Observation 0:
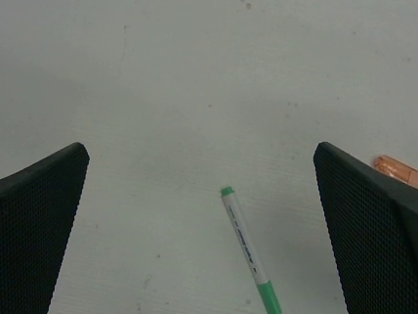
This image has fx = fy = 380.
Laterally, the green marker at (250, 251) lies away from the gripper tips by 4 cm right.
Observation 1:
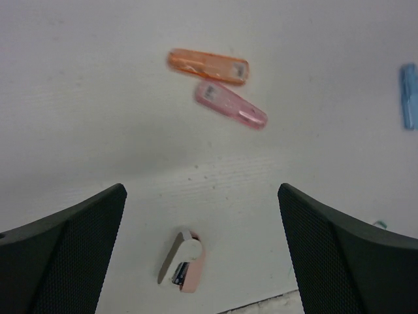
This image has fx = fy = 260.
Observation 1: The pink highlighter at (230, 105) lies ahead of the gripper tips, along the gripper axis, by 14 cm.
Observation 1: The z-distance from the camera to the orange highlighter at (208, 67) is 25 cm.
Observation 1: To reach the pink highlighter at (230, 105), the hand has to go right.
